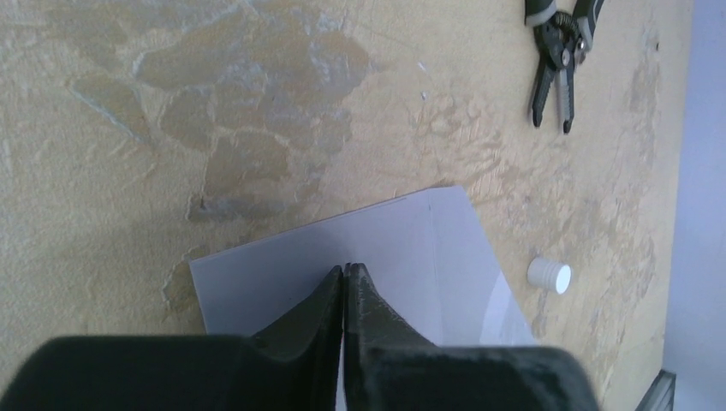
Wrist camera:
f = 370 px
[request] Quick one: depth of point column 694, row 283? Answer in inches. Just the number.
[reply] 19.9
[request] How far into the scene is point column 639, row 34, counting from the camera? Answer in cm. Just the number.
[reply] 32.6
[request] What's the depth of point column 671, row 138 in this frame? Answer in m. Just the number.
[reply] 0.427
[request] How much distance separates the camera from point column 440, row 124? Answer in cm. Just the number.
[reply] 18.0
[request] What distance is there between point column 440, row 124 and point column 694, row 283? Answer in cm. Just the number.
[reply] 55.0
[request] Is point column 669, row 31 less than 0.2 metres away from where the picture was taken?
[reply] no
